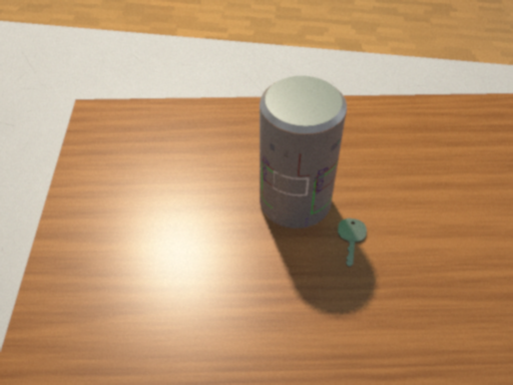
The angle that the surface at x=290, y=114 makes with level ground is 0°.
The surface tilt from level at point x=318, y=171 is 90°.
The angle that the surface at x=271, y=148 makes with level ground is 90°.
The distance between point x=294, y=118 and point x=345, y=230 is 0.130 metres.
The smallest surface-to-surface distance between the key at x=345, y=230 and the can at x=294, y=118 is 0.013 metres.
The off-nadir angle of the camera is 40°.
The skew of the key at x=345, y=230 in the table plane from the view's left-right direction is 80°.
